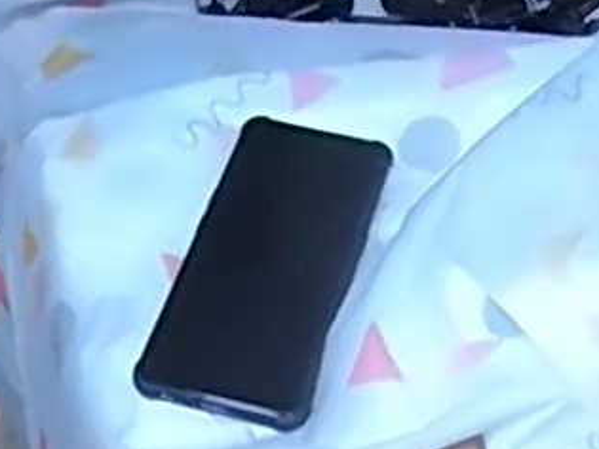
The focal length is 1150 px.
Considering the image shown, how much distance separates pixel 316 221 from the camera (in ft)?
1.753

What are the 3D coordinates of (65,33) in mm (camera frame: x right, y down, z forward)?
(-124, -102, 623)

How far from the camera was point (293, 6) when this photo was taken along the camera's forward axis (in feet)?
2.146

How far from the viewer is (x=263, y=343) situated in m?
0.496

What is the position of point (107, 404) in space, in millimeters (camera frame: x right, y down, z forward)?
(-79, 75, 483)

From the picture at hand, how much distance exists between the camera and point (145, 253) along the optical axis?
1.733 ft

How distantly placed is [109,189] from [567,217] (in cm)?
21.6

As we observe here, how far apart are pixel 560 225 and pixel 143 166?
0.652 feet

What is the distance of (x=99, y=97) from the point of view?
0.601m

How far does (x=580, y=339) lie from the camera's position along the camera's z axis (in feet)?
1.642

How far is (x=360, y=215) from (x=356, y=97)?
0.076 metres

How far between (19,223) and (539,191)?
0.268m

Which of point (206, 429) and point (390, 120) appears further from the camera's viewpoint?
point (390, 120)

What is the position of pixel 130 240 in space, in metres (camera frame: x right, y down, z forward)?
(-0.078, 0.007, 0.536)

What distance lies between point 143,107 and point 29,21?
0.374 feet

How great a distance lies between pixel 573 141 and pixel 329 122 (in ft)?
0.407

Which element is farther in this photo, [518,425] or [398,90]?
[398,90]

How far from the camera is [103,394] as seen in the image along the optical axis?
1.597 feet

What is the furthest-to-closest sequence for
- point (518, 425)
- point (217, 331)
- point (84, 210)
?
point (84, 210)
point (217, 331)
point (518, 425)

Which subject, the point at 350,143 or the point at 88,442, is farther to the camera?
the point at 350,143

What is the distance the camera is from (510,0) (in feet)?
2.144

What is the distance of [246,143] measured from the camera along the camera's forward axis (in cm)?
56.5

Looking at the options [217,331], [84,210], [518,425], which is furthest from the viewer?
[84,210]
